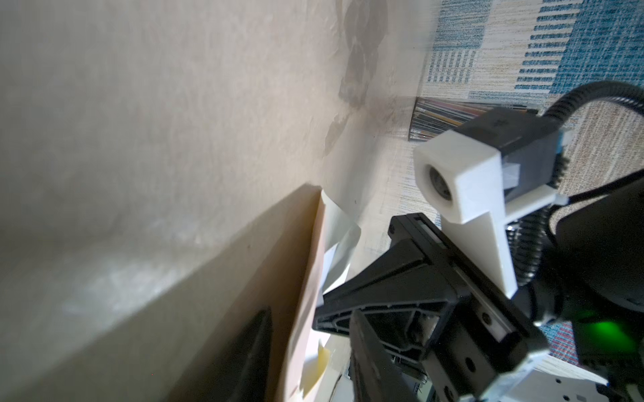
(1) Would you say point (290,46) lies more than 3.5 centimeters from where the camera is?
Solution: yes
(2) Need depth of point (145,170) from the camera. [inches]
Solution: 1.7 inches, roughly.
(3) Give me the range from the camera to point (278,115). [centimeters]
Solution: Approximately 7.6 centimeters.
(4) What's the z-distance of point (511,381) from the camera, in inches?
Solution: Estimated at 4.5 inches.
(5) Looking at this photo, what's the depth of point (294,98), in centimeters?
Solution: It's roughly 8.2 centimeters from the lens.
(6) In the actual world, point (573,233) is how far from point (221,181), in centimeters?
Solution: About 20.3 centimeters.
